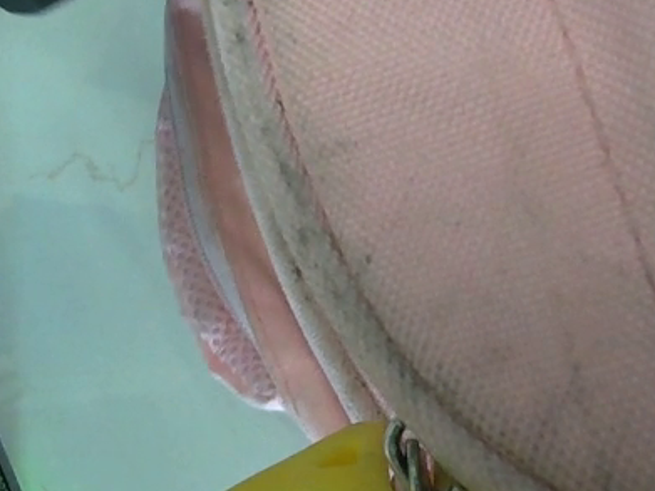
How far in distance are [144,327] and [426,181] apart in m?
0.259

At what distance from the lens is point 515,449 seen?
61mm

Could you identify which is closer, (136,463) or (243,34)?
(243,34)

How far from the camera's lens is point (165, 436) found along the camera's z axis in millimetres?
293

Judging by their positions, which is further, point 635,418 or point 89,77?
point 89,77

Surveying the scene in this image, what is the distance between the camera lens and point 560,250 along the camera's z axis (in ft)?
0.214

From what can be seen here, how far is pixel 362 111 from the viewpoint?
2.85 inches

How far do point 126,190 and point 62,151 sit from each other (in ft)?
0.201

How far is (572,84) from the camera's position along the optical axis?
69 mm

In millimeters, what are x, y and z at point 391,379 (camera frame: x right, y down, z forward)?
(6, 13, 65)

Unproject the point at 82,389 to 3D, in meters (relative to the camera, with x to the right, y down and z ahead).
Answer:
(-0.116, 0.069, 0.332)

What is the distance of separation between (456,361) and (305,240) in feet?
0.066

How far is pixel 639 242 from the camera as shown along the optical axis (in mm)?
64

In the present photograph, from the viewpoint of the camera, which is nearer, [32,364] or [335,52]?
[335,52]

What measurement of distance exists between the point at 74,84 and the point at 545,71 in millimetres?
339

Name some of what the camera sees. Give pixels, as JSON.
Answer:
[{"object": "little metal zip ring", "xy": [407, 461]}]

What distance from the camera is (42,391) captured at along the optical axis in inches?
13.85

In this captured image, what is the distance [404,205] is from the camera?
0.069m
